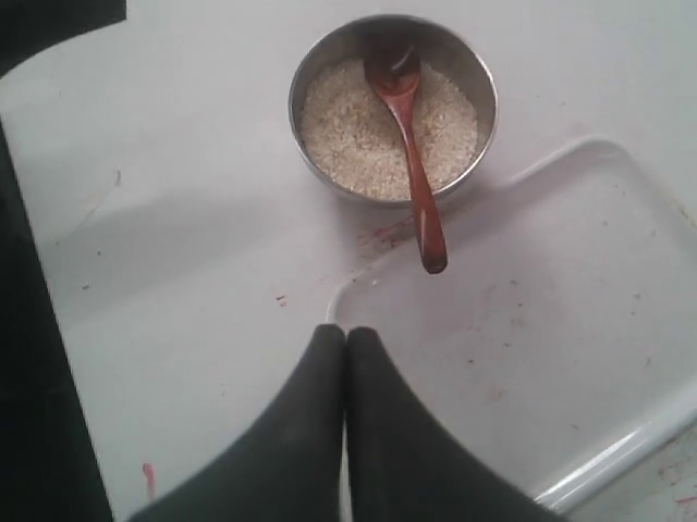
Question: Is a spoon in the frame?
Answer: yes

Question: Camera-to-point [144, 91] range?
Answer: around 444 millimeters

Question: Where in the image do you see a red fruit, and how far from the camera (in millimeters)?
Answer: not visible

Question: Compute the norm of the vector from point [87, 426] to point [148, 238].
Answer: around 136 millimeters

